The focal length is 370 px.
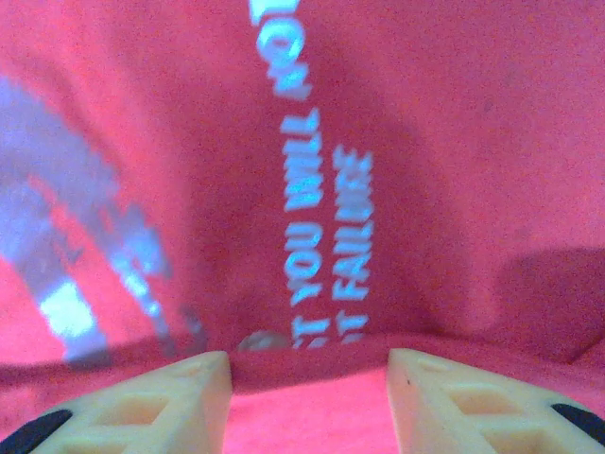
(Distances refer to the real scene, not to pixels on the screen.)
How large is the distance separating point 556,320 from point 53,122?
0.134 meters

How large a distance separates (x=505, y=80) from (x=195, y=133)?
7.3 centimetres

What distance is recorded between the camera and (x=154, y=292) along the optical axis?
92mm

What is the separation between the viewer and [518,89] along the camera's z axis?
0.086 meters

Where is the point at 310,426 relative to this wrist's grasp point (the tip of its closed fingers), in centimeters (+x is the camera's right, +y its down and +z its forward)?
(0.0, 1.5, 0.0)

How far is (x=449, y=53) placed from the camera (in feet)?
0.272

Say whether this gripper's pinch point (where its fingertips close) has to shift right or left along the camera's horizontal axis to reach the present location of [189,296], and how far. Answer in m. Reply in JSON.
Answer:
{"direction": "left", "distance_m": 0.029}

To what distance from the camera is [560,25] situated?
0.289ft

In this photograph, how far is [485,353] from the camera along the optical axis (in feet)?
0.291

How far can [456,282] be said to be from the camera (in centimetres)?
9.0

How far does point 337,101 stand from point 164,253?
0.053 meters

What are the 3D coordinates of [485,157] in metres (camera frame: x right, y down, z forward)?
(0.043, -0.017, 0.088)

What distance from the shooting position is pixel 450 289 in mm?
90

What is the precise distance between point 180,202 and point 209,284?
0.020 meters

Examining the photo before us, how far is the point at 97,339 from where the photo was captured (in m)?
0.101

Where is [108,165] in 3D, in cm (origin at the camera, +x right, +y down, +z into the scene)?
(-4.8, -1.5, 9.0)

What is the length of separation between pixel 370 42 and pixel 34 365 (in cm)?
12.2

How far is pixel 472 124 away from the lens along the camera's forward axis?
87 mm

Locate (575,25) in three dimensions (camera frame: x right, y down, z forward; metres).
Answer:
(0.065, -0.049, 0.088)

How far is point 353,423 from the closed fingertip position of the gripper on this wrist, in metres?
0.018

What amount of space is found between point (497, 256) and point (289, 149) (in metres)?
0.058
